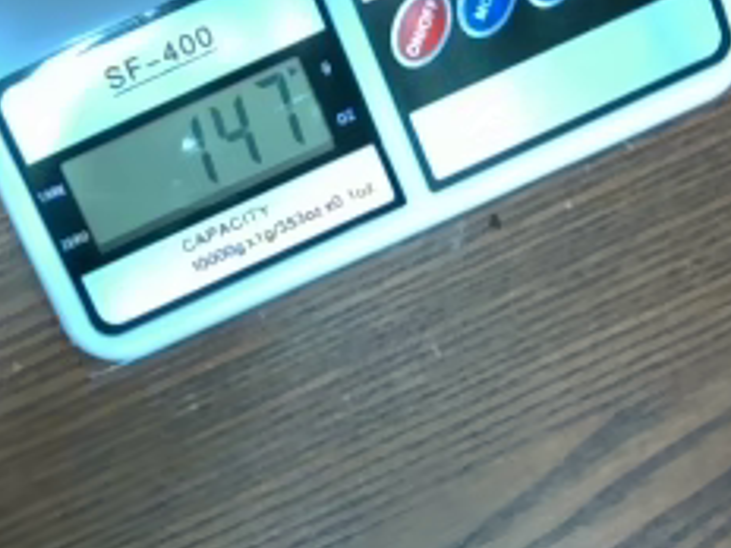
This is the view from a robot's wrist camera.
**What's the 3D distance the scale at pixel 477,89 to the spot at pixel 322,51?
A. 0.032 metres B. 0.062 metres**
A. 0.032 metres

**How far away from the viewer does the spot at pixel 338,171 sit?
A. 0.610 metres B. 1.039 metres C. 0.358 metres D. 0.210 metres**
D. 0.210 metres

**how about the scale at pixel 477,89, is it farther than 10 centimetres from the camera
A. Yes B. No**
A. Yes

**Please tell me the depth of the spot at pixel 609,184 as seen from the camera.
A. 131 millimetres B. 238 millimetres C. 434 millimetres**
B. 238 millimetres

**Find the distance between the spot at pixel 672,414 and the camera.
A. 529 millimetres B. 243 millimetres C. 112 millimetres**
B. 243 millimetres

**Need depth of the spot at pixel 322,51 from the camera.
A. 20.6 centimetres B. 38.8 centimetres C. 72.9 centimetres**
A. 20.6 centimetres

